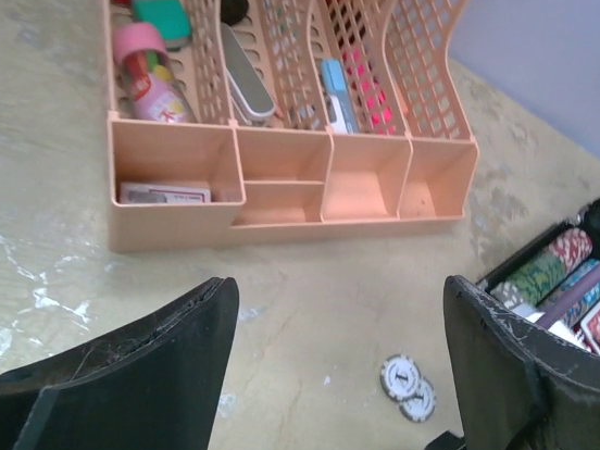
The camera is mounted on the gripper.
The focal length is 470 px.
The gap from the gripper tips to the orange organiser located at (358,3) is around 43 centimetres.
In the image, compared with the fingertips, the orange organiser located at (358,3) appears higher.
